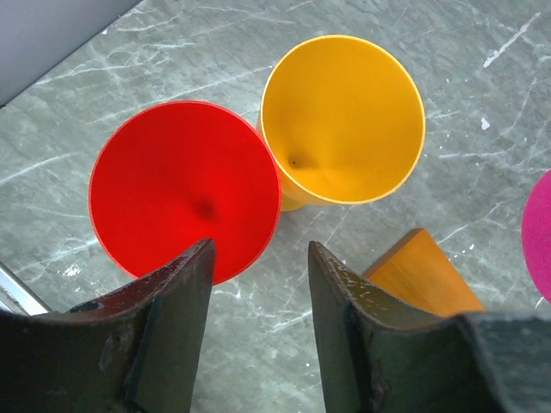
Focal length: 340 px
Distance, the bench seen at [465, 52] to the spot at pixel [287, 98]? 283 mm
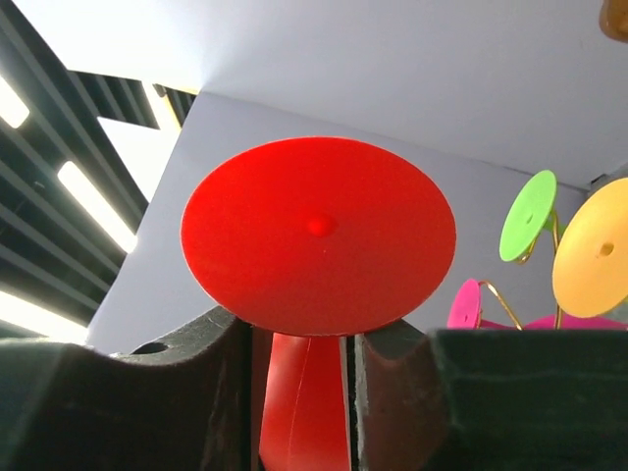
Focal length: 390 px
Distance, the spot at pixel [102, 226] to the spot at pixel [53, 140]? 757 mm
